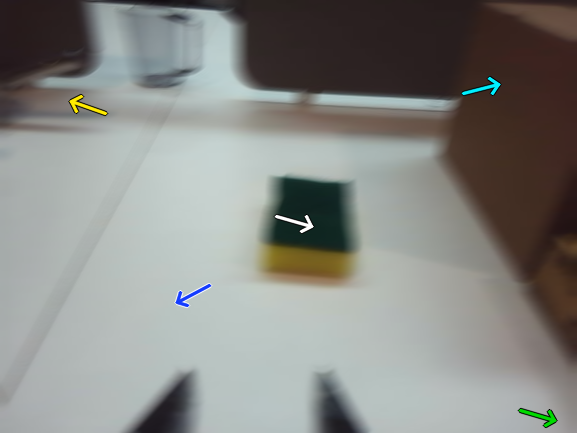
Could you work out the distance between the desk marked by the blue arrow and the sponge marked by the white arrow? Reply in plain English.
Going straight from the desk marked by the blue arrow to the sponge marked by the white arrow covers 118 mm.
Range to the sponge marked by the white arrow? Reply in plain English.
The depth at the sponge marked by the white arrow is 341 mm.
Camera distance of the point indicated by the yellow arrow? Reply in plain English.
The point indicated by the yellow arrow has a depth from the camera of 590 mm.
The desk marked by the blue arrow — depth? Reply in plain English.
Looking through the camera, the desk marked by the blue arrow is about 300 mm away.
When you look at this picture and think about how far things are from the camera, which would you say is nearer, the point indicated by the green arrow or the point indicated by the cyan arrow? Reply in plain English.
Comparing the point indicated by the green arrow and the point indicated by the cyan arrow, the smaller distance from the camera belongs to the point indicated by the green arrow.
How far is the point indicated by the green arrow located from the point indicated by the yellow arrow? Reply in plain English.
The distance of the point indicated by the green arrow from the point indicated by the yellow arrow is about 637 mm.
